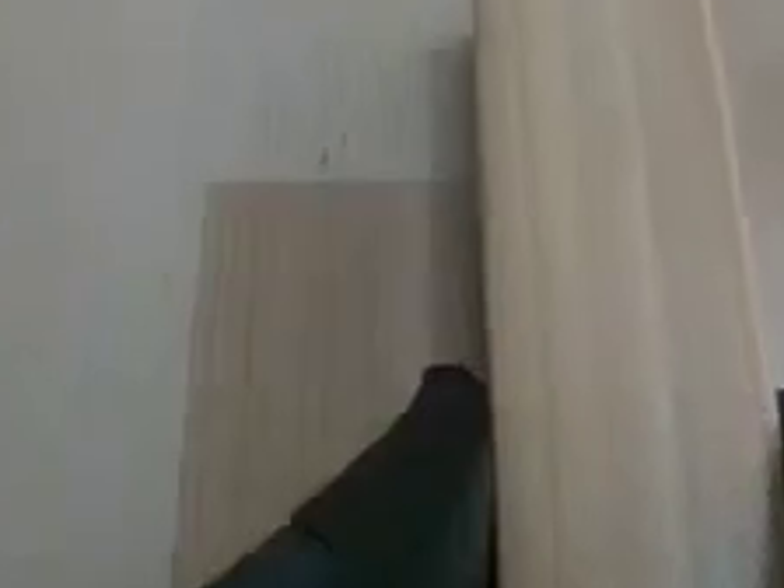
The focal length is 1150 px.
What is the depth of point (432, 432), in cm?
9.3
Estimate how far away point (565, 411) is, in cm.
9.7
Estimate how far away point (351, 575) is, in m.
0.068
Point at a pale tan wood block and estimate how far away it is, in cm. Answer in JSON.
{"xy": [614, 302], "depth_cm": 10.2}
